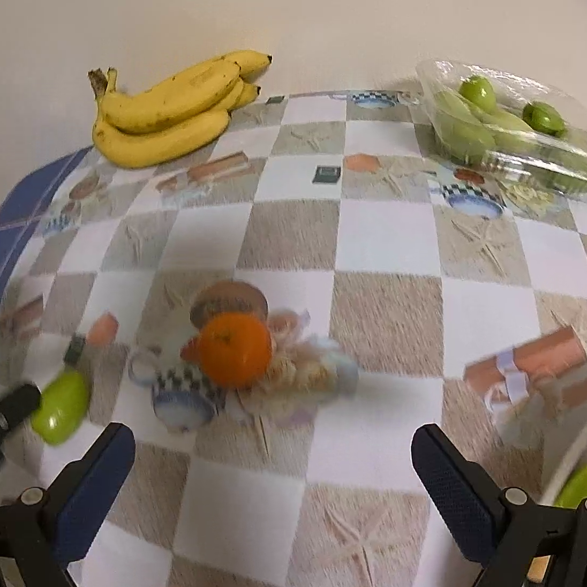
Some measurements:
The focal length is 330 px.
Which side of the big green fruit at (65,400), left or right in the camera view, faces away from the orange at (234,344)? Left.
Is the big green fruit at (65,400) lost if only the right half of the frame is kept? Yes.
